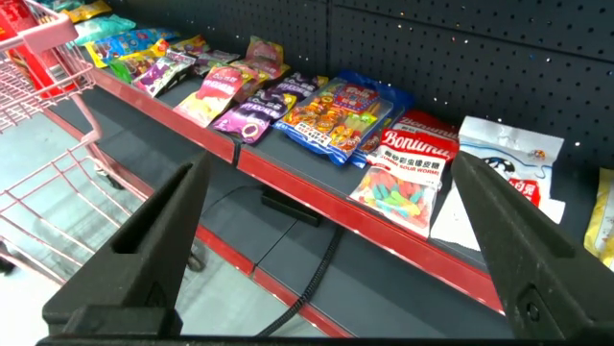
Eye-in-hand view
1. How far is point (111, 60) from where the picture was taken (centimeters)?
81.8
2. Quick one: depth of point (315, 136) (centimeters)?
55.4
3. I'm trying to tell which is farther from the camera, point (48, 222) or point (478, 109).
point (48, 222)
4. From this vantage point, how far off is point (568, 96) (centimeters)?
50.6
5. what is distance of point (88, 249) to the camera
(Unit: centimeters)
103.9
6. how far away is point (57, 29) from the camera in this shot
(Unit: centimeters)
46.5
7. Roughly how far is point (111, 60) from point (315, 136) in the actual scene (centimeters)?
62.7
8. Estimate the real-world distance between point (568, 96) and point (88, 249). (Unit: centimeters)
130.8
